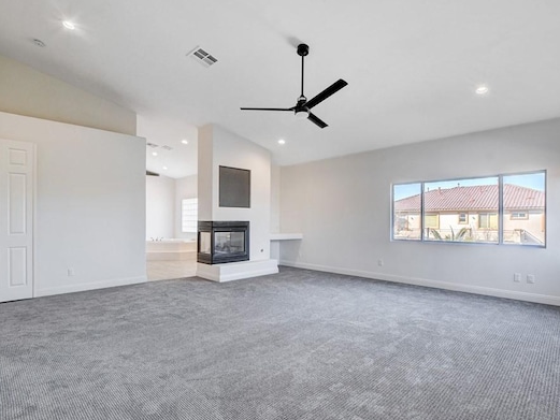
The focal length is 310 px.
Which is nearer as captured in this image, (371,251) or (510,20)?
(510,20)

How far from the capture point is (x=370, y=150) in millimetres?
6814

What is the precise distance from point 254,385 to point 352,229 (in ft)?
17.1

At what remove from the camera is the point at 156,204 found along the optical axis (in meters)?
12.2

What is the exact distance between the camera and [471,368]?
2.62 meters

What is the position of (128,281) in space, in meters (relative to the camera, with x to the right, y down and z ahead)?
(-2.87, 1.37, 5.82)

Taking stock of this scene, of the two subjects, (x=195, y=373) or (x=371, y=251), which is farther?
(x=371, y=251)

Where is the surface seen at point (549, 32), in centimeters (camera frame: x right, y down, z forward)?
(263, -173, 315)

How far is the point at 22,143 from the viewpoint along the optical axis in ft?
15.2

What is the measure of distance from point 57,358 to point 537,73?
232 inches

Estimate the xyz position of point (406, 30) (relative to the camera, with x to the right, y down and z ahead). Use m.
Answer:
(1.33, -1.88, 3.35)

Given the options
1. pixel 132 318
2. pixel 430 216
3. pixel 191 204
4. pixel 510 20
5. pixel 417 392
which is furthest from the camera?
pixel 191 204

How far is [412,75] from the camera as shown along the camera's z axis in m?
4.09

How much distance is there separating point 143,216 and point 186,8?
3891 mm

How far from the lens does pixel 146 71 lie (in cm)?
484

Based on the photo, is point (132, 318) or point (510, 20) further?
point (132, 318)

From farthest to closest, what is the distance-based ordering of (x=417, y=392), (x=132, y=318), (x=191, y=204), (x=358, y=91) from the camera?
(x=191, y=204), (x=358, y=91), (x=132, y=318), (x=417, y=392)

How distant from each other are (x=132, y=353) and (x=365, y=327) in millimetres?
2485

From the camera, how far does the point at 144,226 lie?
6064mm

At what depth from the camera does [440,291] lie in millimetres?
5450

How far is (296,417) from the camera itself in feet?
6.31

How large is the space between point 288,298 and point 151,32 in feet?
13.7

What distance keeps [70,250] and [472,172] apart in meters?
6.97
